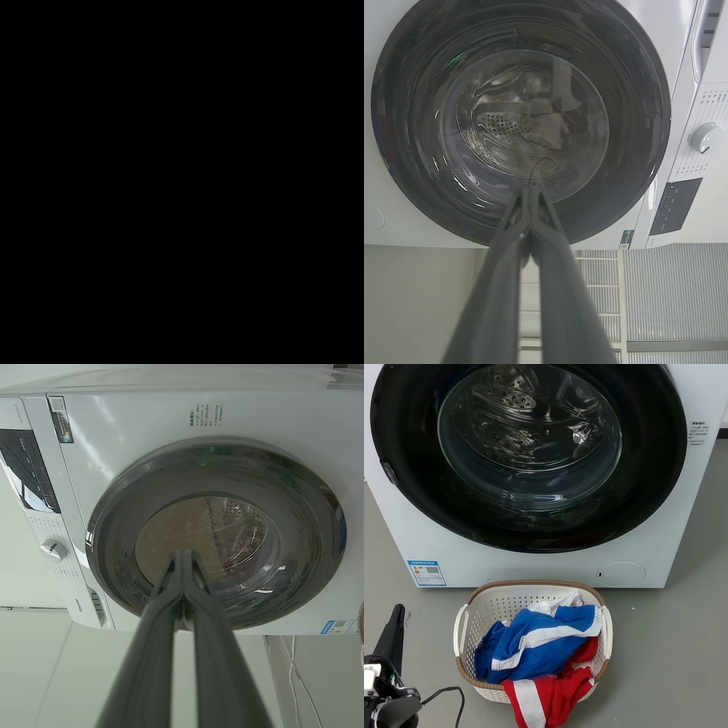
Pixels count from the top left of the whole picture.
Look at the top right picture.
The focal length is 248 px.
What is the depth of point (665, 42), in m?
0.36
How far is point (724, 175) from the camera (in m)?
0.52
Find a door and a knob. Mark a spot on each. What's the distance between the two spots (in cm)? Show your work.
Door: at (411, 167), depth: about 44.1 cm
Knob: at (706, 138), depth: about 44.0 cm
Difference across the image: about 53.6 cm
Depth difference = 44.1 - 44.0 = 0.1 cm
Total distance = sqrt(difference across the image^2 + depth difference^2) = sqrt(53.6^2 + 0.1^2) = 53.6 cm
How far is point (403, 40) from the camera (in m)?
0.34
